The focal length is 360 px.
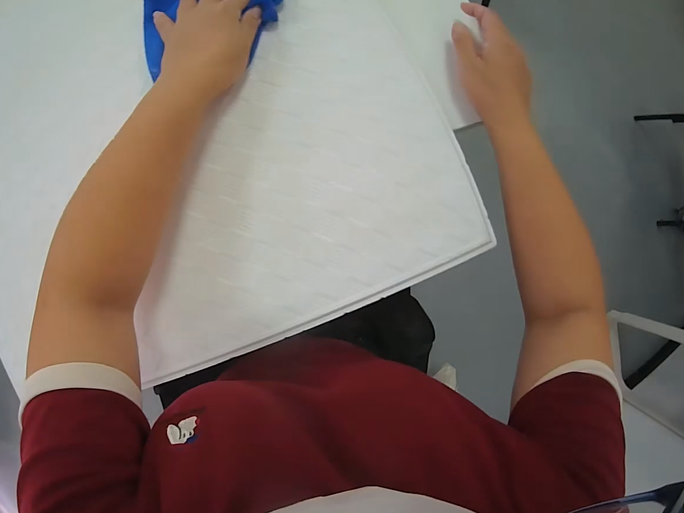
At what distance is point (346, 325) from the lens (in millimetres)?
464

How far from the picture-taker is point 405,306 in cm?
52.9

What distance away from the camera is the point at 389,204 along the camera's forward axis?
30.1 cm

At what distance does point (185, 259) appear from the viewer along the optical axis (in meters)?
0.29

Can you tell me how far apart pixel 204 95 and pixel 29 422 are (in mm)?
264

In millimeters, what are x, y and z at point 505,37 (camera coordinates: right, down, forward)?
(154, -194, 255)

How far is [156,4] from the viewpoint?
0.863 feet

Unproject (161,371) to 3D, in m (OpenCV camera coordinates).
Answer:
(-0.171, 0.111, 0.300)

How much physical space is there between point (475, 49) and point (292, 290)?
0.27 m

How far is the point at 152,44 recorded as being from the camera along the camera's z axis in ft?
0.88

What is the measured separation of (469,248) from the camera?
30.3 cm

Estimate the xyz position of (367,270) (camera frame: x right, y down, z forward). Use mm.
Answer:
(21, 12, 304)

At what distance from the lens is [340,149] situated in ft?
0.97

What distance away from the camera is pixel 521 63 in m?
0.27
